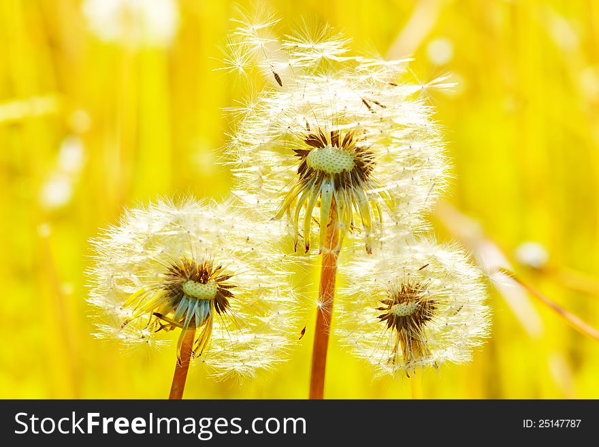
Straight-line distance, the dandelion stem at x=325, y=307 to the seed head center at x=330, y=160, in centimetres? Use a full sentence. Answer: The direct distance between the dandelion stem at x=325, y=307 and the seed head center at x=330, y=160 works out to 3.2 cm.
